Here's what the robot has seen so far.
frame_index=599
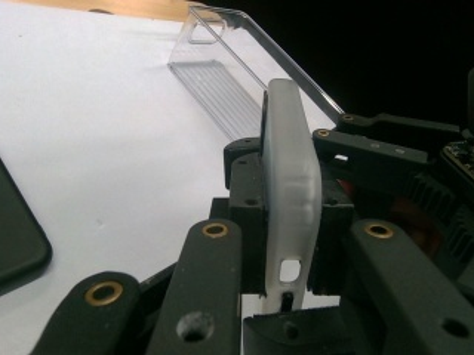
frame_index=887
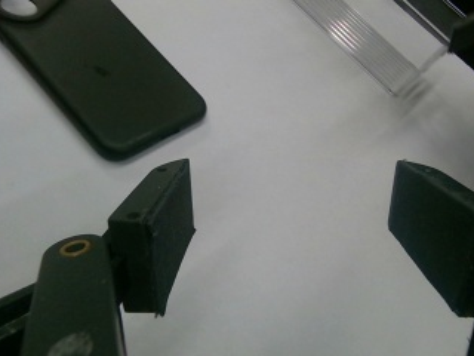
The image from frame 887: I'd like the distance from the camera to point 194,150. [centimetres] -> 20.8 centimeters
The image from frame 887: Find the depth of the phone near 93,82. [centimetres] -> 19.4 centimeters
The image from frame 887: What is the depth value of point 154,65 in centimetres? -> 21.7 centimeters
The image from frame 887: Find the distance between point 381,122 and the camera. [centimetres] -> 30.0 centimeters
